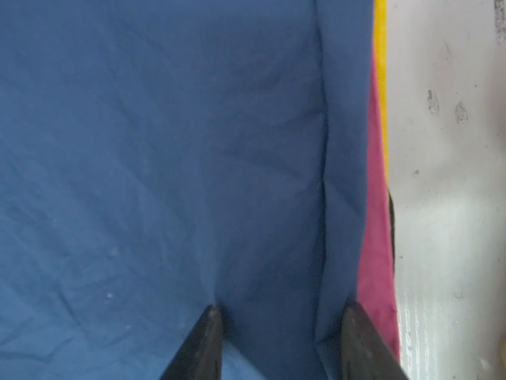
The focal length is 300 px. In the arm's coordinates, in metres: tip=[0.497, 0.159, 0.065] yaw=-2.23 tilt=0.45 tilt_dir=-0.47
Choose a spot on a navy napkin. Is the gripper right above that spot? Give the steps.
Navy napkin: at (49, 107)
Going straight down, the gripper lands at: (269, 320)
Gap right in the image ≈ -0.064 m
Gap up in the image ≈ 0.062 m
Image right, in the arm's axes = (cos(yaw), sin(yaw)) = (cos(-2.23), sin(-2.23)) = (-0.612, -0.790)
Image up, in the arm's axes = (-sin(yaw), cos(yaw)) = (0.790, -0.612)
Move = gap right * image right + gap up * image up = -0.064 * (-0.612, -0.790) + 0.062 * (0.790, -0.612) = (0.088, 0.013) m
Goal = tip + move = (0.497, 0.159) + (0.088, 0.013) = (0.585, 0.172) m
Distance to move = sqrt(0.088^2 + 0.013^2) = 0.089 m
Lined up (within 0.02 m)? 0.089 >= 0.02, so no
